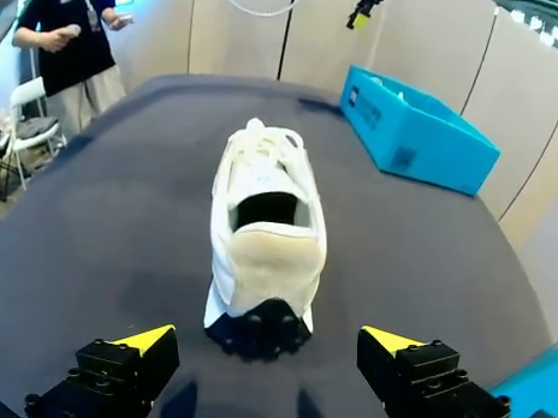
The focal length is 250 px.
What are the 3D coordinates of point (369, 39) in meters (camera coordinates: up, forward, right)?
(1.223, 1.414, 0.642)

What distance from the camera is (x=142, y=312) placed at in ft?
0.621

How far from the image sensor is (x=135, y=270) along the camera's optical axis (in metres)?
0.219

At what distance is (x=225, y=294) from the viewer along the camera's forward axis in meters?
0.152

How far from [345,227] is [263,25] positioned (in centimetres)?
161.8

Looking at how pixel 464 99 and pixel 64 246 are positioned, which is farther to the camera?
pixel 464 99

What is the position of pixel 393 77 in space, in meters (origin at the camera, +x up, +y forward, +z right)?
(0.999, 1.561, 0.847)

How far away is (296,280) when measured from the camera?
138 mm

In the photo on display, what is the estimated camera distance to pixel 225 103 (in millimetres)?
590

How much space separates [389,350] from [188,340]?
169 millimetres

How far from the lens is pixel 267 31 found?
1.368 metres

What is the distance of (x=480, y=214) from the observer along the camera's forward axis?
0.440 meters

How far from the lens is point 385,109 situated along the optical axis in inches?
17.33

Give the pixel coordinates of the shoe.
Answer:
(265, 220)

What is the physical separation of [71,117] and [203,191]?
1.002 m

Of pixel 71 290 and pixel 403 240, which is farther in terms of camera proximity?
pixel 403 240

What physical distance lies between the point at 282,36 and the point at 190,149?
1413 millimetres

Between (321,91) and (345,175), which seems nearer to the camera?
(345,175)
